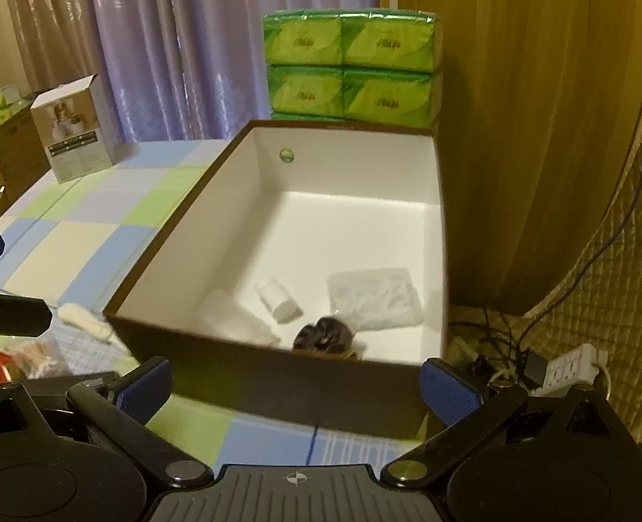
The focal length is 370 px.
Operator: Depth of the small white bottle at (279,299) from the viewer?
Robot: Along the camera's viewing axis, the small white bottle at (279,299) is 37.8 centimeters out.
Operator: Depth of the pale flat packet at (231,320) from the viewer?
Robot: Along the camera's viewing axis, the pale flat packet at (231,320) is 39.1 centimeters out.
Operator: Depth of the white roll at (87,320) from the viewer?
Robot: Along the camera's viewing axis, the white roll at (87,320) is 38.4 centimeters out.
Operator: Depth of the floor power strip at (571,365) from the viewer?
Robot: Along the camera's viewing axis, the floor power strip at (571,365) is 54.1 centimeters out.
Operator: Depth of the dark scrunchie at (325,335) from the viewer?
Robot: Along the camera's viewing axis, the dark scrunchie at (325,335) is 33.2 centimeters out.
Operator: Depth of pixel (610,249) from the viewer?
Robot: Along the camera's viewing axis, pixel (610,249) is 55.9 centimeters out.
